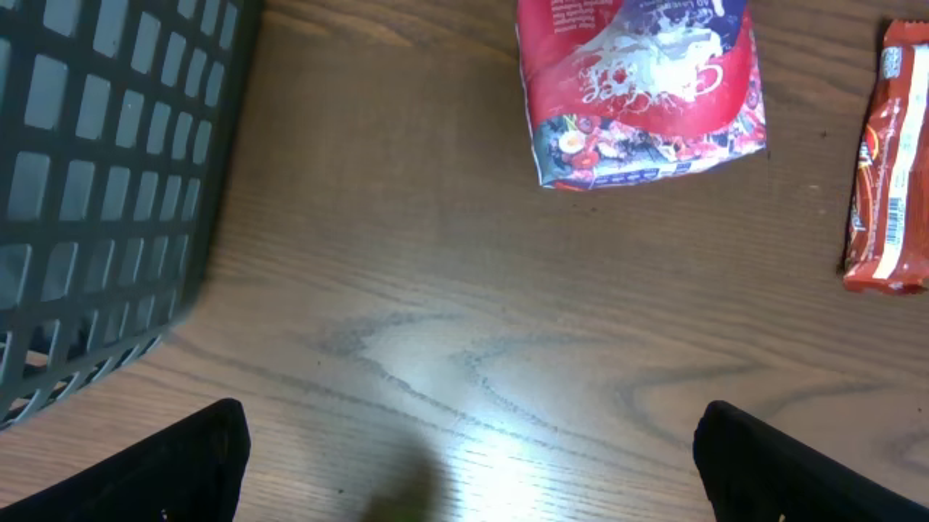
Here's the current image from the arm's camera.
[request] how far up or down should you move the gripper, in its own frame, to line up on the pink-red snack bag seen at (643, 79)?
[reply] Move 0.048 m up.
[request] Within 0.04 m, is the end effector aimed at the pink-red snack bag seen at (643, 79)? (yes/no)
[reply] no
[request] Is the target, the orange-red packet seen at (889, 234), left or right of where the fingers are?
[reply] It's right for the orange-red packet.
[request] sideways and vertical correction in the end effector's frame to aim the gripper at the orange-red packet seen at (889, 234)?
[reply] Go 0.273 m right and 0.045 m down.
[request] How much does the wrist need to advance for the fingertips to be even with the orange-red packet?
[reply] Around 0.210 m forward.
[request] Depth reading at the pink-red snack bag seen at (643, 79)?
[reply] I'd estimate 0.263 m.
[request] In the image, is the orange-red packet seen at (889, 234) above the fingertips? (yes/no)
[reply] Yes.
